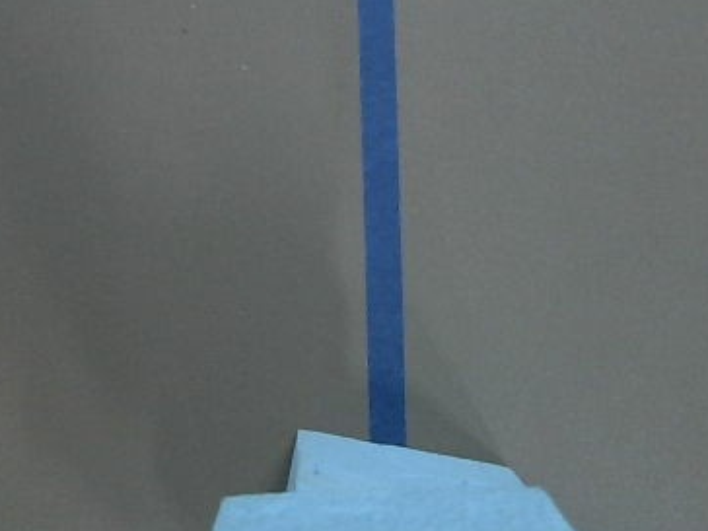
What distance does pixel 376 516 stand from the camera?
13.1cm

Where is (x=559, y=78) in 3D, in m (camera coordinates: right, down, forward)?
(0.056, -0.051, 0.246)

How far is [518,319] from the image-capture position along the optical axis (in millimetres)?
251

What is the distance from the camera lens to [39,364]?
0.802 ft

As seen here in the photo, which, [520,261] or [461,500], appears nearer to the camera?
[461,500]

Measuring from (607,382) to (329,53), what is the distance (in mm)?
118

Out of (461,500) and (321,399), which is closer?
(461,500)

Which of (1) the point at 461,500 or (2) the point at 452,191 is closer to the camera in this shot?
(1) the point at 461,500

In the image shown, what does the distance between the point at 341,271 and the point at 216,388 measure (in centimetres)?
4.7

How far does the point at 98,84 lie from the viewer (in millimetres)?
240

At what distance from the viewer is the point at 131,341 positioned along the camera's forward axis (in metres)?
0.245

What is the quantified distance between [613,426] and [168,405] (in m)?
0.123

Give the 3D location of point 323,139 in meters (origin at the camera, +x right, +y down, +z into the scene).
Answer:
(-0.008, -0.034, 0.244)

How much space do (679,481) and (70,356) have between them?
0.171 metres

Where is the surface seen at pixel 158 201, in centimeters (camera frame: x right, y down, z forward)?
(-5.3, -1.7, 24.3)

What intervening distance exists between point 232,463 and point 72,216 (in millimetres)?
80

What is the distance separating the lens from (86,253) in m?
0.243

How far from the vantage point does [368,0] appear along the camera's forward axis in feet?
0.794

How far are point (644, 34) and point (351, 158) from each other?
0.088 m

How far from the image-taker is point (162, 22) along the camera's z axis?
0.785 ft

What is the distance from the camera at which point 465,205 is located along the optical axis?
0.813ft
